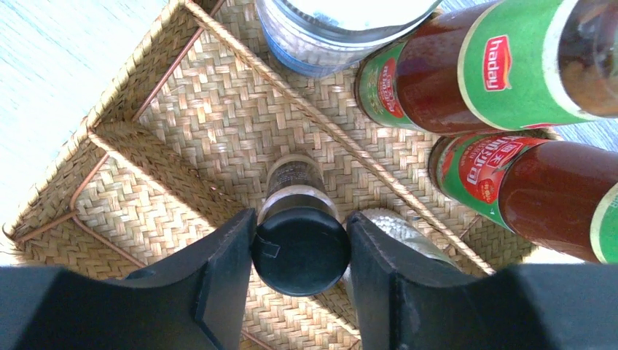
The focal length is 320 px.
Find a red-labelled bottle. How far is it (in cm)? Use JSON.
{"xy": [537, 182], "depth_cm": 14.2}
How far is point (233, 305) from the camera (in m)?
0.116
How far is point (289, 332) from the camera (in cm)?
26.5
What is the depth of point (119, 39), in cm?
20.7
